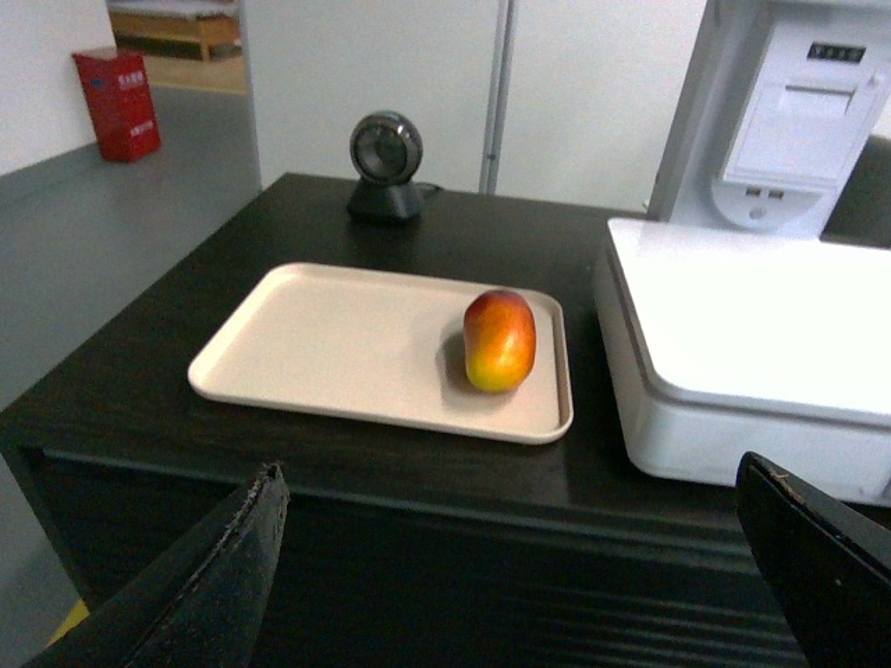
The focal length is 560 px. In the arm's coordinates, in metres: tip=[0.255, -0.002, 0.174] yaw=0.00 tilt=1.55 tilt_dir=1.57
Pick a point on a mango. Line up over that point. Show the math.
Mango: pixel (499, 323)
Where the gripper would land: below the picture
Error right in the picture ≈ 0.041 m
Error up in the picture ≈ 0.314 m
Picture right, in the arm's axes = (cos(yaw), sin(yaw)) = (cos(0.00), sin(0.00)) = (1.000, 0.000)
Picture up, in the arm's axes = (-sin(yaw), cos(yaw)) = (0.000, 1.000)
Move = error right × picture right + error up × picture up = 0.041 × (1.000, 0.000) + 0.314 × (0.000, 1.000) = (0.041, 0.314) m
Goal = tip + move = (0.255, -0.002) + (0.041, 0.314) = (0.296, 0.312) m
Distance to move = √(0.041² + 0.314²) = 0.317 m
Lined up to begin with (within 0.02 m)? 0.317 ≥ 0.02, so no
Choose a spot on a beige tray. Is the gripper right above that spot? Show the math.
Beige tray: pixel (359, 344)
Where the gripper would land: below the picture
Error right in the picture ≈ -0.074 m
Error up in the picture ≈ 0.352 m
Picture right, in the arm's axes = (cos(yaw), sin(yaw)) = (cos(0.00), sin(0.00)) = (1.000, 0.000)
Picture up, in the arm's axes = (-sin(yaw), cos(yaw)) = (0.000, 1.000)
Move = error right × picture right + error up × picture up = -0.074 × (1.000, 0.000) + 0.352 × (0.000, 1.000) = (-0.074, 0.352) m
Goal = tip + move = (0.255, -0.002) + (-0.074, 0.352) = (0.181, 0.350) m
Distance to move = √((-0.074)² + 0.352²) = 0.360 m
Lined up (within 0.02 m)? 0.360 ≥ 0.02, so no
